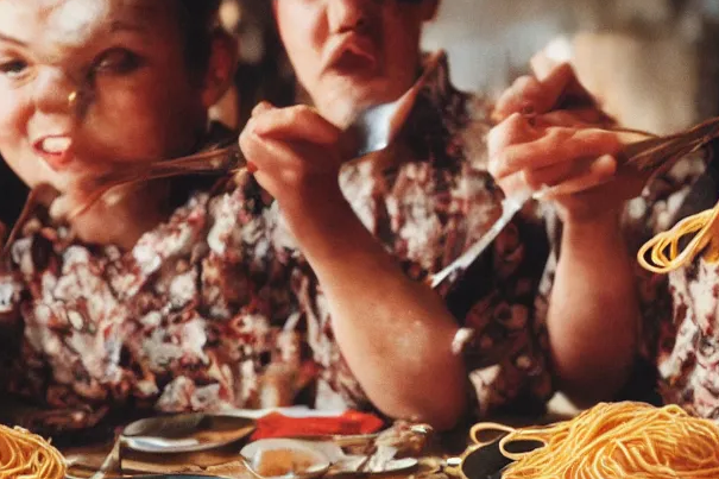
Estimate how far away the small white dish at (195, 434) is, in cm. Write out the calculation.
Opposite edges: (118, 439), (255, 428)
Physical size ≈ 27.6 cm
Size in the image = √((255 - 118)² + (439 - 428)²) = 137 px
Focal length ≈ 1190 px
Depth = focal length × physical size / size in the image = 1190 × 27.6 / 137 = 239.7 cm
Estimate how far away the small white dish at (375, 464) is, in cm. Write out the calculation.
Opposite edges: (336, 466), (419, 464)
Physical size ≈ 15.7 cm
Size in the image = √((419 - 336)² + (466 - 464)²) = 83 px
Depth = focal length × physical size / size in the image = 1190 × 15.7 / 83 = 225.1 cm
